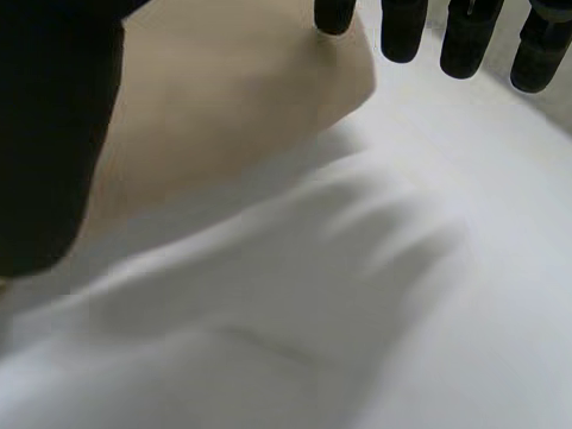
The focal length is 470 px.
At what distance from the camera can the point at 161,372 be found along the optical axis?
0.439 ft

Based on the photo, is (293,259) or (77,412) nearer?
(77,412)

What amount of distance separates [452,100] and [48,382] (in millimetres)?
392

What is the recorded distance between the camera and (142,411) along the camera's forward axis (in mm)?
124

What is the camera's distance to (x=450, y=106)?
402 millimetres

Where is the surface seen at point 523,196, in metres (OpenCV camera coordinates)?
(0.171, -0.013, 0.326)

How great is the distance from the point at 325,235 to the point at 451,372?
0.248 feet

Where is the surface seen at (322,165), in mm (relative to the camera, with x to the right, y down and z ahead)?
(19, -25, 245)

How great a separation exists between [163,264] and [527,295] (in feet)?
0.60

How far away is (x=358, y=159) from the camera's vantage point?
265mm

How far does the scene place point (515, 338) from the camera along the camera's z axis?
0.21 m

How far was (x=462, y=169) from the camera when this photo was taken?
0.32 m

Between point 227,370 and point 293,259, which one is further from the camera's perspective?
point 293,259

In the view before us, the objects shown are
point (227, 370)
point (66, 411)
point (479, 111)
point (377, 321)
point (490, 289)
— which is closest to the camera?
point (66, 411)

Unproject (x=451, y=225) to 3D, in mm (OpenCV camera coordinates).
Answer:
(92, 6, 255)

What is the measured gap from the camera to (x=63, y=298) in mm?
140

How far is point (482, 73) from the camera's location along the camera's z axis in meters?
0.56

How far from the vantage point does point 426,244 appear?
0.759ft

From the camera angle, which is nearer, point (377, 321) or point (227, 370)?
point (227, 370)

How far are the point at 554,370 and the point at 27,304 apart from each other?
8.23 inches

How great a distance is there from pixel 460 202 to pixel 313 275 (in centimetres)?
13.7

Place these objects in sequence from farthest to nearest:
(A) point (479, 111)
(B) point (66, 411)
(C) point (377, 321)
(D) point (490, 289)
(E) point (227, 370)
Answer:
(A) point (479, 111)
(D) point (490, 289)
(C) point (377, 321)
(E) point (227, 370)
(B) point (66, 411)

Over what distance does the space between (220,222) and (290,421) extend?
8.0 cm
